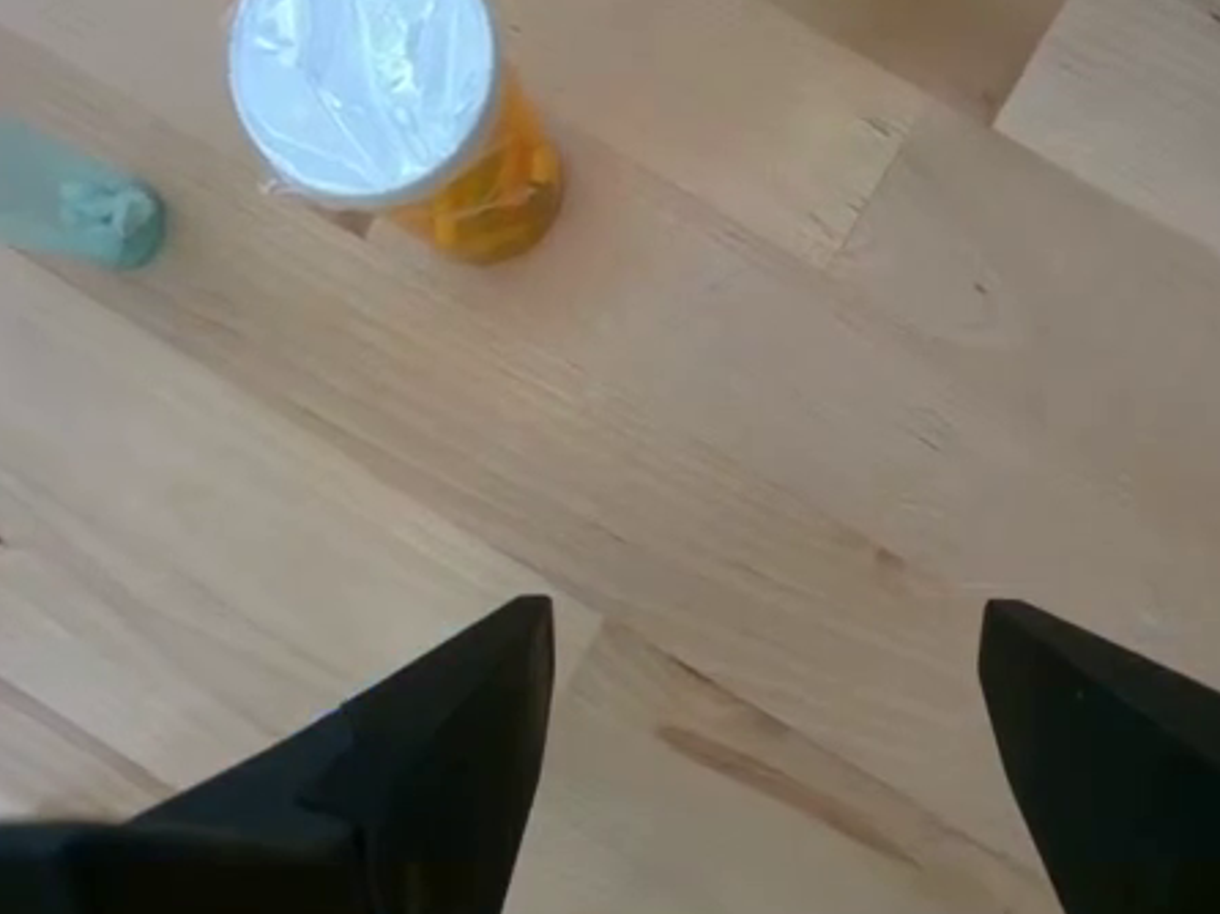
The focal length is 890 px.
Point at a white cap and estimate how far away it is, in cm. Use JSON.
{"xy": [365, 67], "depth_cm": 14.2}
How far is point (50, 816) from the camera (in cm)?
22.2
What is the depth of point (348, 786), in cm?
6.2
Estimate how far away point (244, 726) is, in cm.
21.8
